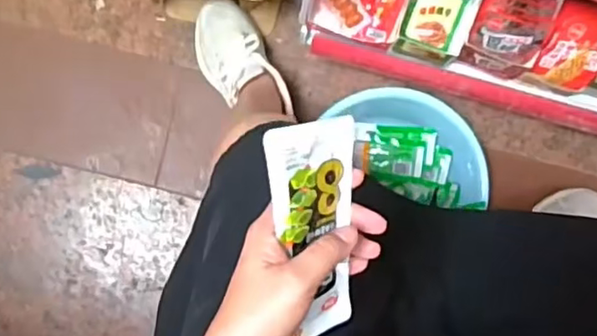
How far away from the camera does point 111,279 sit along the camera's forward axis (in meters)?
0.979

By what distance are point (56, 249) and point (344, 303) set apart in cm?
68.9

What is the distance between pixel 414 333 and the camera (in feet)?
2.103

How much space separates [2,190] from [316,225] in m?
0.750

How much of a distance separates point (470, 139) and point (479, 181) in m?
0.067

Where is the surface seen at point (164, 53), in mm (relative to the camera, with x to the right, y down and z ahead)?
(-210, -177, 994)

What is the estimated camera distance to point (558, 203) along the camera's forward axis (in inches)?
38.66

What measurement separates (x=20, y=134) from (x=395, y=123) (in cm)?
59.1

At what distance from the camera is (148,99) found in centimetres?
98.1

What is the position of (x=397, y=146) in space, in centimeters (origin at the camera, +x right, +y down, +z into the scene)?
(16.0, -3.2, 98.4)

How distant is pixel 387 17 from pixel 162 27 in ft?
1.185

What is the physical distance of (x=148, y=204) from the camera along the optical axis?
3.233 ft

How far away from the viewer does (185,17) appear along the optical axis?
1.013m

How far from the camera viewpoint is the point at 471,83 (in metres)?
0.926

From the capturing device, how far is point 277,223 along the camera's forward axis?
14.67 inches

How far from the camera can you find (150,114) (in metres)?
0.981

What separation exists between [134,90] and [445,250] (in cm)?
54.9

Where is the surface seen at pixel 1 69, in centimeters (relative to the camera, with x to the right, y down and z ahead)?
(-46.7, -15.1, 99.6)
